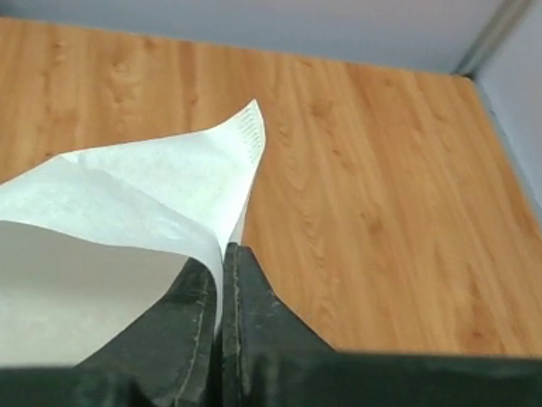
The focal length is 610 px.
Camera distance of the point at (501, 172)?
0.858 meters
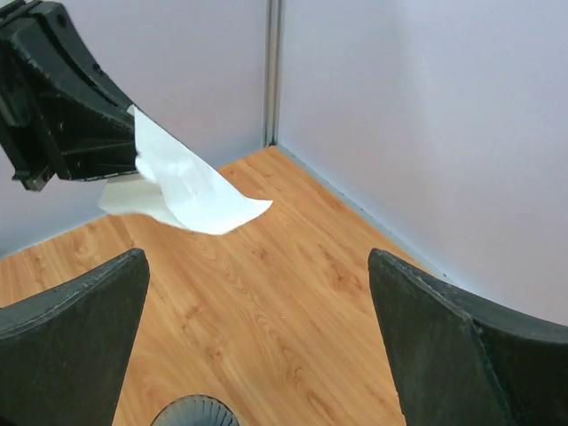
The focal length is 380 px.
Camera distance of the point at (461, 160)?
0.649 meters
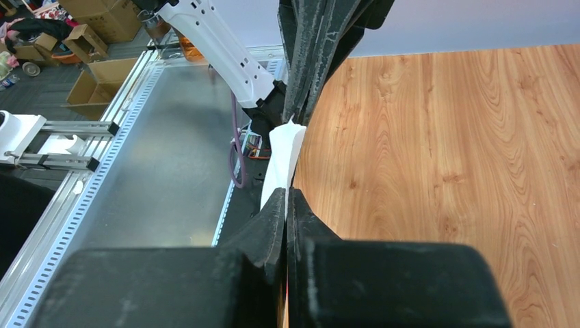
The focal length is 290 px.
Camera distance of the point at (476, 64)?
0.619 meters
